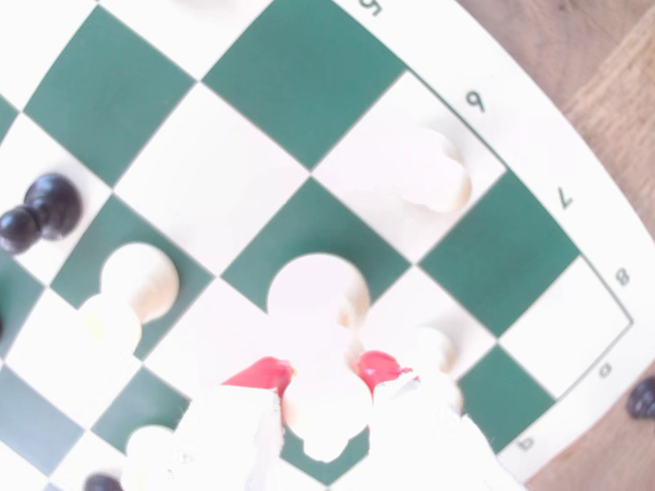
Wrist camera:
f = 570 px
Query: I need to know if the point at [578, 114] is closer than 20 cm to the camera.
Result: Yes.
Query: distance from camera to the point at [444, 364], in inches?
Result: It's about 5.7 in away.
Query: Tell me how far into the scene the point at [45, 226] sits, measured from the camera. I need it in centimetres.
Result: Somewhere near 12.9 cm.
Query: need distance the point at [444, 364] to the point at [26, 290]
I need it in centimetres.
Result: Approximately 12.3 cm.
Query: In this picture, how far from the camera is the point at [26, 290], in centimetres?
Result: Depth: 14.7 cm.
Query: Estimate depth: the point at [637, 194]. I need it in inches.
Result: Its depth is about 5.8 in.
